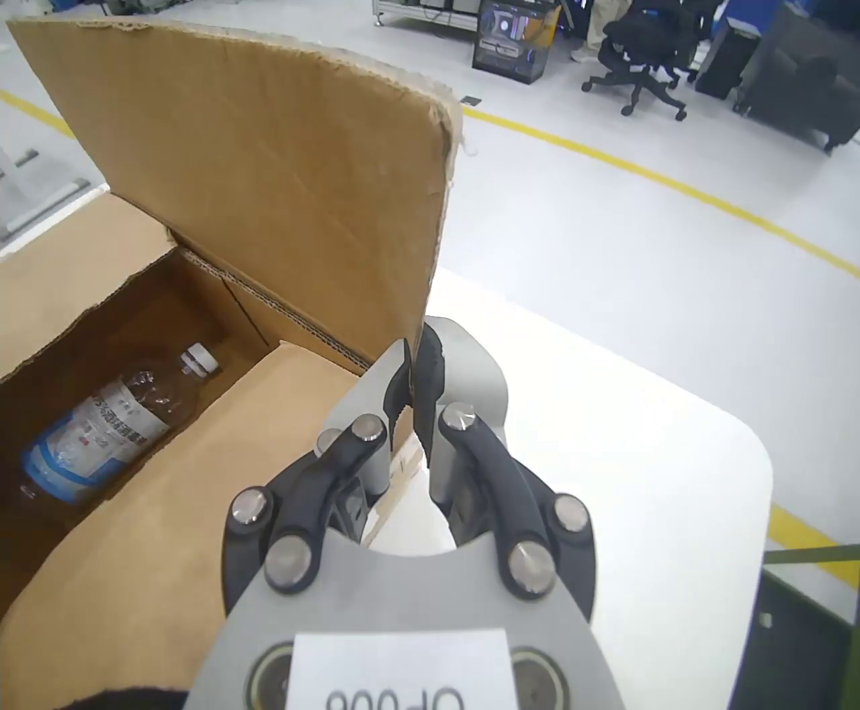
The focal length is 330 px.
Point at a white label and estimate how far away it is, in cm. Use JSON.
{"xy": [443, 669], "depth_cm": 4.5}
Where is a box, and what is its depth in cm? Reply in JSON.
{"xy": [273, 210], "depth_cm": 11.7}
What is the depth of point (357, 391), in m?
0.099
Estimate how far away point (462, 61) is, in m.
2.218
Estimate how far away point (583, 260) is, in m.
1.268
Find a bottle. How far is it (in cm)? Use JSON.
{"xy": [72, 459], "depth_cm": 23.7}
